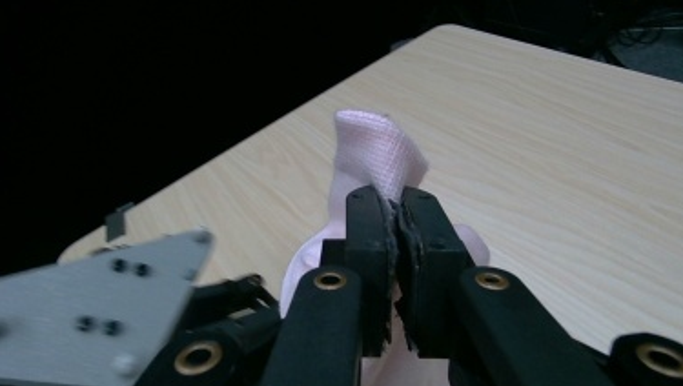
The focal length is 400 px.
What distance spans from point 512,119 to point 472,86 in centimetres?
8.0

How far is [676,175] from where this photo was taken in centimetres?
31.1

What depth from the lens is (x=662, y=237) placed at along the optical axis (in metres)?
0.279

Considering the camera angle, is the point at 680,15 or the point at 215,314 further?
the point at 680,15

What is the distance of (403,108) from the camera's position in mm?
470

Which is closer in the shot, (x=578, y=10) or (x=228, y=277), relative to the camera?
(x=228, y=277)

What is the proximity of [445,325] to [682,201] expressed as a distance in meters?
0.324

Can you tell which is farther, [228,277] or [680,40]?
[680,40]

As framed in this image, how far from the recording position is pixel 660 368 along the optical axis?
54 millimetres

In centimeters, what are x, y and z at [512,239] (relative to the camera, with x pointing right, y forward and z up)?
(13.6, 30.9, -3.7)

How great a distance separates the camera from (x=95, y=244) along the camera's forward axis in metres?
0.430

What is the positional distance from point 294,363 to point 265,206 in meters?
0.365

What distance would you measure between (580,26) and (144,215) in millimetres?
1486

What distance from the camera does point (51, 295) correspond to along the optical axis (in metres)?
0.125

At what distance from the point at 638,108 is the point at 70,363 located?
46.6cm

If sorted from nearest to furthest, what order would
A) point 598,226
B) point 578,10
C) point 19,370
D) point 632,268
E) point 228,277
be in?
point 19,370
point 632,268
point 598,226
point 228,277
point 578,10

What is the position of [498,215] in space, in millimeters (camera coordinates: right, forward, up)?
(131, 328, -19)

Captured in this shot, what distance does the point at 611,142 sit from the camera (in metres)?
0.352

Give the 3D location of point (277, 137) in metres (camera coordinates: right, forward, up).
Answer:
(-0.078, 0.492, 0.069)

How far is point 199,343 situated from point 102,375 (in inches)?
3.00

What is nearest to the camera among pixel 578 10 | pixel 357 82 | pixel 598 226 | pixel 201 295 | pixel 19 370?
pixel 19 370

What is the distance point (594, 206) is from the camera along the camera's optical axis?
0.311m

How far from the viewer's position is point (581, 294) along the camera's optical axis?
0.872ft
